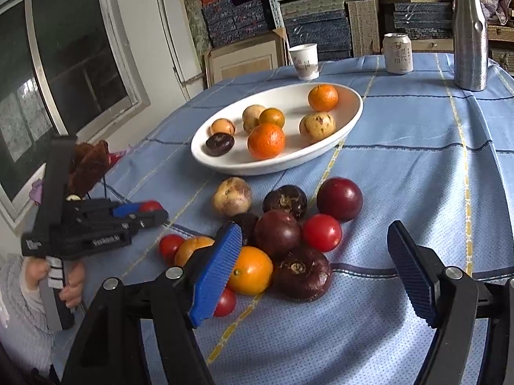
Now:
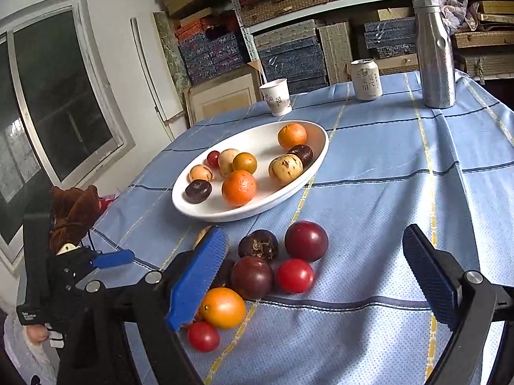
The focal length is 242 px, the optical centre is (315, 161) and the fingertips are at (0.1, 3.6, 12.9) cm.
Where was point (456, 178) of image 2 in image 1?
[490, 156]
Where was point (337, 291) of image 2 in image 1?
[370, 255]
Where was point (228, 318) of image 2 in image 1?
[250, 284]
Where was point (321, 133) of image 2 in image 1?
[355, 96]
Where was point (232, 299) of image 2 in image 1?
[256, 261]
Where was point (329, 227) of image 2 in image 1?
[362, 188]
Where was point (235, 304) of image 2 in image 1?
[259, 267]
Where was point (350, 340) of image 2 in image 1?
[385, 309]
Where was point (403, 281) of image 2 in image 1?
[440, 249]
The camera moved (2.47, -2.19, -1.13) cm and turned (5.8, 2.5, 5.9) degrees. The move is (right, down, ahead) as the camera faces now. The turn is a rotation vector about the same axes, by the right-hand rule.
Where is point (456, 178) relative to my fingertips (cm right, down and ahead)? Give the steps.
In image 1: (490, 156)
Lens distortion: too large to triangulate
Depth by eye ≈ 23.6 cm
Right of the camera ≈ 15.7 cm
Down from the camera ≈ 1.8 cm
From the fingertips = (right, down, depth) − fingertips = (15.7, 1.8, 23.6) − (0.1, 3.6, 12.9) = (15.6, -1.8, 10.7) cm
Between the fingers? no
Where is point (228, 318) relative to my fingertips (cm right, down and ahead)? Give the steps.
In image 1: (250, 284)
Lens distortion: too large to triangulate
Depth by eye ≈ 14.7 cm
Right of the camera ≈ -6.6 cm
Down from the camera ≈ 11.9 cm
From the fingertips = (right, down, depth) − fingertips = (-6.6, 11.9, 14.7) − (0.1, 3.6, 12.9) = (-6.7, 8.3, 1.8) cm
Between the fingers? no
